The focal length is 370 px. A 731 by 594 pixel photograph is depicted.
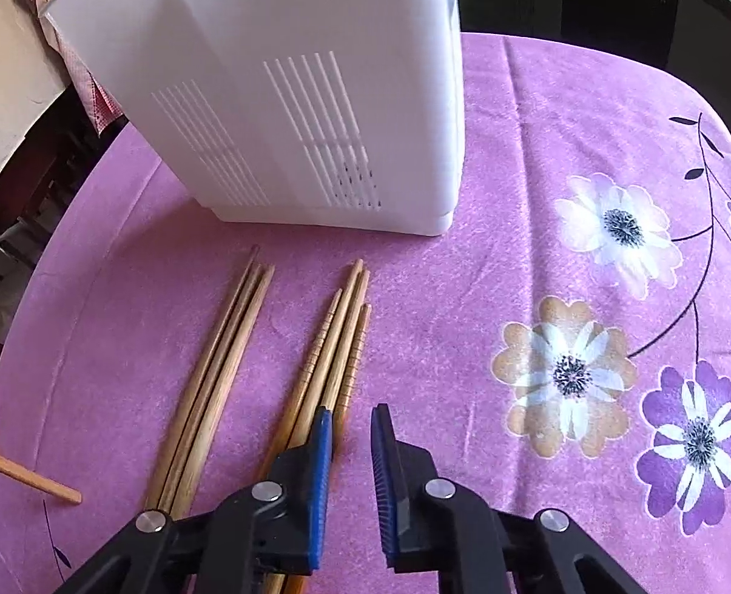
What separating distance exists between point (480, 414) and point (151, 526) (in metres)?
0.113

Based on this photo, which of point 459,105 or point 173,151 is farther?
point 173,151

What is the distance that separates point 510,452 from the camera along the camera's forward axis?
12.0cm

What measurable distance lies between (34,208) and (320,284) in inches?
69.19

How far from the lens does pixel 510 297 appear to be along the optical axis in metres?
0.147

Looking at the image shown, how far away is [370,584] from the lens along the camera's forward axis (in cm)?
10.6

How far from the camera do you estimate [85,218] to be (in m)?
0.255

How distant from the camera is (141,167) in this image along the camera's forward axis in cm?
26.5

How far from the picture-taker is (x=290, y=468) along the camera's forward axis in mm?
88

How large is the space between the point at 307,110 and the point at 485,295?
9.9 centimetres

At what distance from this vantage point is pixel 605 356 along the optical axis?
0.419 feet

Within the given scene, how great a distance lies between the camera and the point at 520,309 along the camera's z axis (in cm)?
14.4

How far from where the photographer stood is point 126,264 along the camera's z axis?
20.9 cm

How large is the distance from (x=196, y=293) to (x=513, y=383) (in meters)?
0.158

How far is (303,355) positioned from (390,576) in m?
0.096

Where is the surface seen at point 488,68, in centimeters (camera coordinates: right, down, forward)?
(9.3, -17.2, 23.1)

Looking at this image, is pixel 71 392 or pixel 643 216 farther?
pixel 71 392

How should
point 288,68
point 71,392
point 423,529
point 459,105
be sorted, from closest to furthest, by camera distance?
point 423,529, point 288,68, point 459,105, point 71,392

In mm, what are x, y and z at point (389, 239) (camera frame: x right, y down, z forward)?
(11, -27, 173)

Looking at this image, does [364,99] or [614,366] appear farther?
[614,366]

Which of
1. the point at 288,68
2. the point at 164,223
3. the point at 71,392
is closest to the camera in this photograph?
the point at 288,68

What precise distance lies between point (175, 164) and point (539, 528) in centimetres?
19.6

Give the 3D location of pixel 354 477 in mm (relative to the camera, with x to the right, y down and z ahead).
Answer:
(-4, 66, 127)
